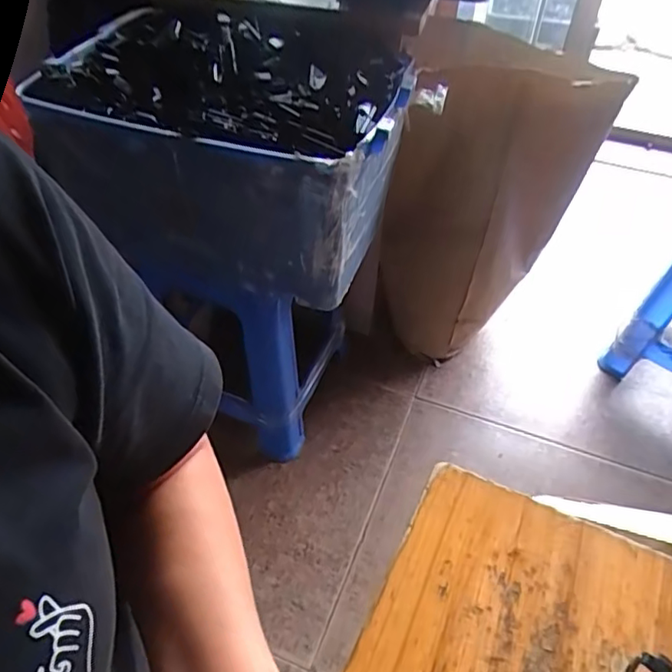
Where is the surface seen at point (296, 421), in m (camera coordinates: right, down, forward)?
(-0.080, 0.172, 1.191)

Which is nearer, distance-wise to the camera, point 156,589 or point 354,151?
point 156,589

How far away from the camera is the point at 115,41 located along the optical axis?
0.85 metres

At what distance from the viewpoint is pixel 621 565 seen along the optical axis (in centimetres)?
34.3

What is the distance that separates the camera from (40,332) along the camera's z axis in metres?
0.21

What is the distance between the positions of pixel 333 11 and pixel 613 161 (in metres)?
1.52

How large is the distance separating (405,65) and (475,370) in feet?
2.49

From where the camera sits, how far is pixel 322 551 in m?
1.10

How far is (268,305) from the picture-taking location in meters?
0.92

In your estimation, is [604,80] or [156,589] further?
[604,80]

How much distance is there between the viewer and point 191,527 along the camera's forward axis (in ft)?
1.01

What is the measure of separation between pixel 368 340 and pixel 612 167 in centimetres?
124.7

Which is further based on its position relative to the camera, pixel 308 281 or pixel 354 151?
pixel 308 281

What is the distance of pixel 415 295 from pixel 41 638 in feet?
4.00

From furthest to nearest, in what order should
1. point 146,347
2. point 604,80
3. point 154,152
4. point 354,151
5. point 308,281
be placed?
point 604,80 > point 308,281 > point 154,152 > point 354,151 > point 146,347

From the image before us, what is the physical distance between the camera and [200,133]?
690mm

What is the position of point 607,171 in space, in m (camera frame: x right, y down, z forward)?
(0.948, -0.575, 2.082)

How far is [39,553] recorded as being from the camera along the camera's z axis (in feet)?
0.67

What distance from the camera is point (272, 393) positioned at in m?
1.07

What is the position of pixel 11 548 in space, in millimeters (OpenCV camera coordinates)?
(-108, 71, 195)

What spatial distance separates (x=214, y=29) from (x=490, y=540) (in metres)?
0.75

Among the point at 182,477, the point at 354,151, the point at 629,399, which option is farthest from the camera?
the point at 629,399

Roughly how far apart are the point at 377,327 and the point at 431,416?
24.3 centimetres
